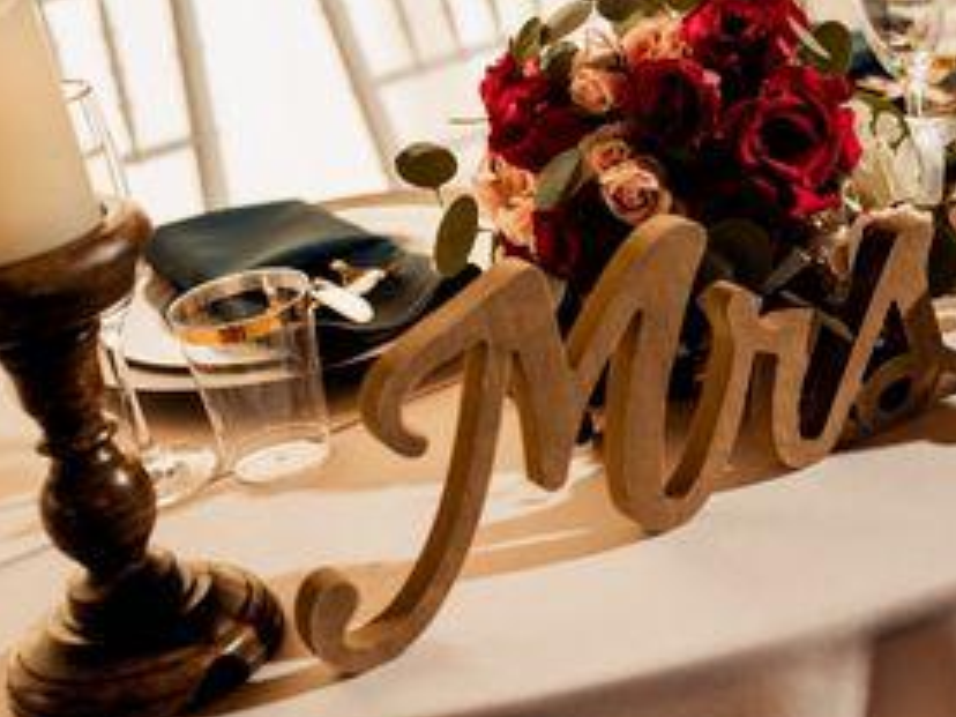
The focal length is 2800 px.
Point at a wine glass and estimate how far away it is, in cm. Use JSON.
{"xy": [150, 452], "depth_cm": 142.9}
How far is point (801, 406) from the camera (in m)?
1.325
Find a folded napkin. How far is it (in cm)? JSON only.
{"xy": [303, 254], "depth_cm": 152.9}
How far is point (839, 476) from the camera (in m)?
1.313
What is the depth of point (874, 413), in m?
1.337
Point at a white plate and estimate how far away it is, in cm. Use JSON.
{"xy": [157, 296], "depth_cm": 156.6}
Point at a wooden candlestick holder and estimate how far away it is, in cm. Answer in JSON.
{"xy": [95, 497], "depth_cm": 120.4}
